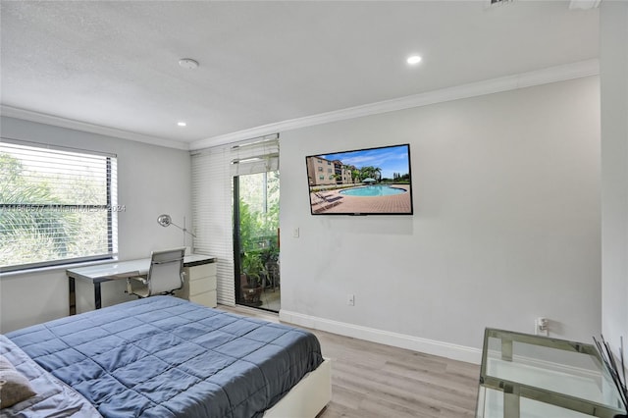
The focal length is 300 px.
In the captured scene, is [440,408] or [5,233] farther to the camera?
[5,233]

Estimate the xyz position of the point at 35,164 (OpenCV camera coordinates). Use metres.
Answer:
(-3.01, -0.48, 3.24)

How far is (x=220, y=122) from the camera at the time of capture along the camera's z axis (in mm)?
3658

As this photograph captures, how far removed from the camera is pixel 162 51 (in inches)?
78.9

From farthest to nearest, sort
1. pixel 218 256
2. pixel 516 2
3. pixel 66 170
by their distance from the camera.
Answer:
pixel 218 256, pixel 66 170, pixel 516 2

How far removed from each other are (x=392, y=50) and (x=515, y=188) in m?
1.55

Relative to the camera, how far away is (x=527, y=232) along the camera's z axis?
2.47 m

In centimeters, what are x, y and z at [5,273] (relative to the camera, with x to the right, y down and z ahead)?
(-311, 65, 302)

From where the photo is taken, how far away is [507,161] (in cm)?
254

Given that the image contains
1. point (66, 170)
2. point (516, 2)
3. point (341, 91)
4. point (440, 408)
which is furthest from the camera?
point (66, 170)

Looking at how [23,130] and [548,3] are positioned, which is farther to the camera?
[23,130]

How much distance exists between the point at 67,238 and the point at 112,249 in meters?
0.51

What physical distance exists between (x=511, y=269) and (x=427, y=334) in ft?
3.21

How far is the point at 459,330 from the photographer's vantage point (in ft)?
9.04

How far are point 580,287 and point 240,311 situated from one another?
3717 millimetres

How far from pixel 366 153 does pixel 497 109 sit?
47.2 inches

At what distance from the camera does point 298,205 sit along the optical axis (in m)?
3.70

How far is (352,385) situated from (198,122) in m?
3.24

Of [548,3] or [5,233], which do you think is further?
[5,233]

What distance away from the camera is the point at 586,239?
2.28 m

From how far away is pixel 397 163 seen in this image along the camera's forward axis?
2.96 metres

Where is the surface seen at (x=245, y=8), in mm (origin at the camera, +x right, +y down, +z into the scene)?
(-362, -1065, 1590)

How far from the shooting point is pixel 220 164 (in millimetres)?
4516
